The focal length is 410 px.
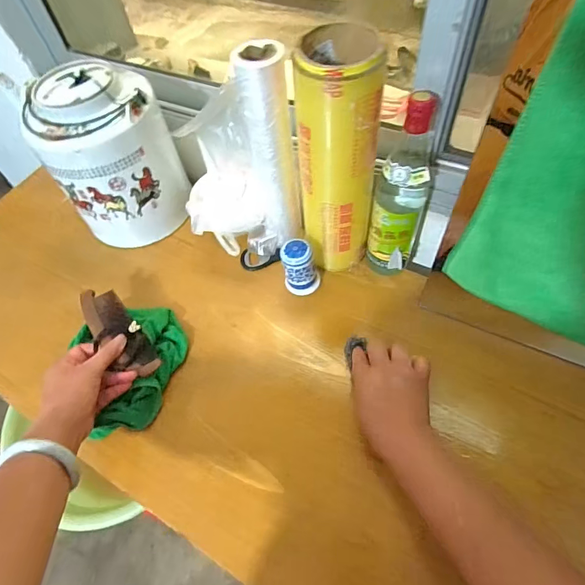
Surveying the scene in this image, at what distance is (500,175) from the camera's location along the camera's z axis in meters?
0.408

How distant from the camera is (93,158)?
531 mm

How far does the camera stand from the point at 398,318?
570mm

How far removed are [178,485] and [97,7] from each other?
87.8cm

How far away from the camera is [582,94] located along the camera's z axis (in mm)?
334

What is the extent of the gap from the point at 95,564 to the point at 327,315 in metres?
1.128

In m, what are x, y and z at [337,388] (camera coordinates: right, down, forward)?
(0.059, 0.127, 0.535)

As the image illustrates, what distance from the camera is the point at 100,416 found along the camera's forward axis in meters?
0.513

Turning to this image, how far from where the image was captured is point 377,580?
1.426 ft

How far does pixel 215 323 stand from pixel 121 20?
0.716 metres

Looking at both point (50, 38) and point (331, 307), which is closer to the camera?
point (331, 307)

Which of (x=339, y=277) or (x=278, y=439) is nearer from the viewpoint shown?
(x=278, y=439)

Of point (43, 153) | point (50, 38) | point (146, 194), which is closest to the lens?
point (43, 153)

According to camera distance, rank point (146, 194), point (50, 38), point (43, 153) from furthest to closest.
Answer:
point (50, 38) → point (146, 194) → point (43, 153)

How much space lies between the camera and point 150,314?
582 millimetres

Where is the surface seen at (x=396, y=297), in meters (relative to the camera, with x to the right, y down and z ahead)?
(0.149, 0.007, 0.585)

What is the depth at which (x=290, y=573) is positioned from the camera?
439 millimetres

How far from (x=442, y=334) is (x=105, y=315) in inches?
17.90

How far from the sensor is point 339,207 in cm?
51.0

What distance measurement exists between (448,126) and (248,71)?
240 millimetres

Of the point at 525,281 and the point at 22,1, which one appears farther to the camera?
the point at 22,1

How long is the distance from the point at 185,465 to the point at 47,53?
2.442 ft

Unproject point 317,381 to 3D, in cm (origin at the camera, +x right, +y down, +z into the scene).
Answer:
(3.4, 11.9, 54.2)
